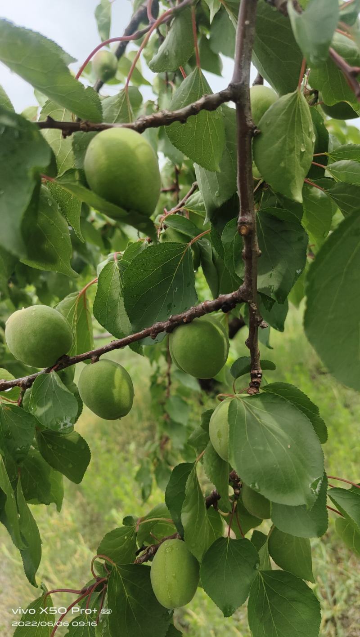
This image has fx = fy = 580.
| the green leaf near x=274, y=448_width | 4.3 centimeters. |
| the unripe apricot near x=123, y=169 physical width | 3.9 centimeters. |
| the reddish stem near x=146, y=42 long side | 5.4 centimeters. |
| the unripe apricot near x=123, y=169 to the brown tree branch near x=146, y=120 straight line | 3.5 centimeters. |
